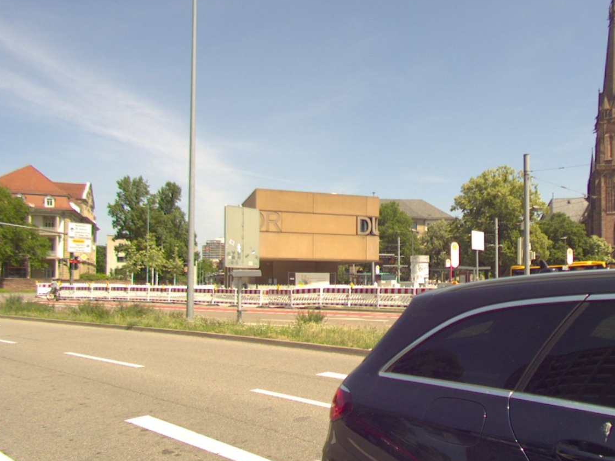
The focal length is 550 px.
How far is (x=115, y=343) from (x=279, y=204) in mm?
25966

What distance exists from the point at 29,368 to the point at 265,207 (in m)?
29.1

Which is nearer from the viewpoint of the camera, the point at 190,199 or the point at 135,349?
the point at 135,349

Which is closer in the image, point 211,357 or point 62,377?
point 62,377

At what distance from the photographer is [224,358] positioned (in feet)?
32.9

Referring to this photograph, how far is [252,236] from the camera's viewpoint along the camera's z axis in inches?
609

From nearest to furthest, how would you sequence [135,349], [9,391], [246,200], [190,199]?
[9,391] → [135,349] → [190,199] → [246,200]

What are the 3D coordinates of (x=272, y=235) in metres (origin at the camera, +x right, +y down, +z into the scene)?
(-2.35, 0.36, 38.57)

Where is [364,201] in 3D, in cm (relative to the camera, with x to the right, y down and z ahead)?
(419, -206, 4040)

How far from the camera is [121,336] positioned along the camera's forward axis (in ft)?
48.6

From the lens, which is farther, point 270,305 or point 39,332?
point 270,305

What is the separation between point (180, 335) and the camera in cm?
1416

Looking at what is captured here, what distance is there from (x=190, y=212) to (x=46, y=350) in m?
5.78

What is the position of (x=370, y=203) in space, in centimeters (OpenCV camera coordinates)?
(466, -194, 4053)

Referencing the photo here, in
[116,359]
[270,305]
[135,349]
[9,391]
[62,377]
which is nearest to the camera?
[9,391]

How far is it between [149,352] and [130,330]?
4967 mm

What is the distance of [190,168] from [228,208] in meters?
2.70

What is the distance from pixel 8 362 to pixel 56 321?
959cm

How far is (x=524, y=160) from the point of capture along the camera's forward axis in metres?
24.4

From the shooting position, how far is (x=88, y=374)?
29.4 ft

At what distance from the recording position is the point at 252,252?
50.9 ft

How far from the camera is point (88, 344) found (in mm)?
13264

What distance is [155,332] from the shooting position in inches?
595
